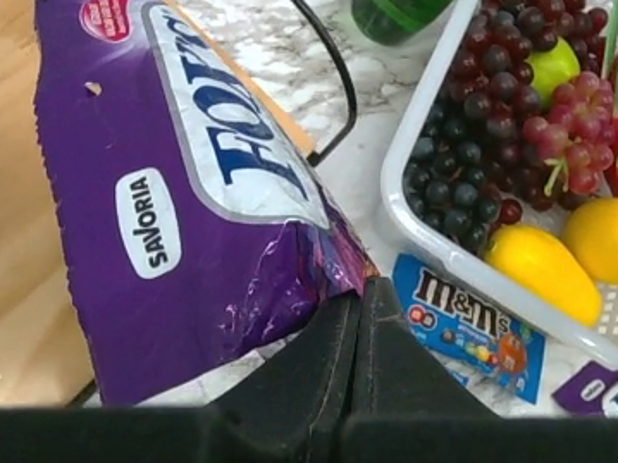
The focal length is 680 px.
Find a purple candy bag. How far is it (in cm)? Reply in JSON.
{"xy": [207, 241], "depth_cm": 12.9}
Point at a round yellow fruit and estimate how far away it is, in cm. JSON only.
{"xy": [613, 238], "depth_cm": 50.2}
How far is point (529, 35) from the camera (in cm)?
51.3
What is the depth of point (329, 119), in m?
0.52
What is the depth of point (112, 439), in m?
0.03
